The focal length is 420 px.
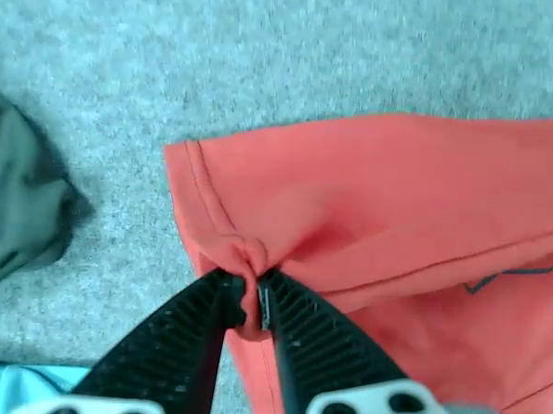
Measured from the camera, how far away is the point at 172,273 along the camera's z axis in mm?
227

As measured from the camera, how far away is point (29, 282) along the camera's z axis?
0.224m

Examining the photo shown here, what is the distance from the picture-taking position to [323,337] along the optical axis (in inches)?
3.75

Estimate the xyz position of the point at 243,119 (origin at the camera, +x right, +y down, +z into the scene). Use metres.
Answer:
(-0.018, -0.048, 0.230)

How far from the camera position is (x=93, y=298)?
22.6cm

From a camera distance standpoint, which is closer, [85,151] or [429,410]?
[429,410]

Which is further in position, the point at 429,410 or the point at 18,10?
the point at 18,10

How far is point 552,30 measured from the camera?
0.227 metres

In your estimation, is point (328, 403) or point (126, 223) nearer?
point (328, 403)

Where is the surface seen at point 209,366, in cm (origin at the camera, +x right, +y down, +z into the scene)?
(-1.6, 3.7, 9.8)

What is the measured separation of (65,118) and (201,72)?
0.251 ft

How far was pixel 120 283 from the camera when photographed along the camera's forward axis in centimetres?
22.6

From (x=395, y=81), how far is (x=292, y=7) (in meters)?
0.068

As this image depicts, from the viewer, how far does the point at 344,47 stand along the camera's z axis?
0.230 m

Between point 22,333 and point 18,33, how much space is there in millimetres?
160

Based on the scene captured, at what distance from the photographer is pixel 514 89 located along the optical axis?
0.755 ft

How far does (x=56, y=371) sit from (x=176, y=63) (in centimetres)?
17.6

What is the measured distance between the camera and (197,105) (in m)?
0.228

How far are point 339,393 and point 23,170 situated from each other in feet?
0.627

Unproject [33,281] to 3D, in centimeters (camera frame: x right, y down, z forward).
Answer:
(-12.9, 4.0, 22.4)
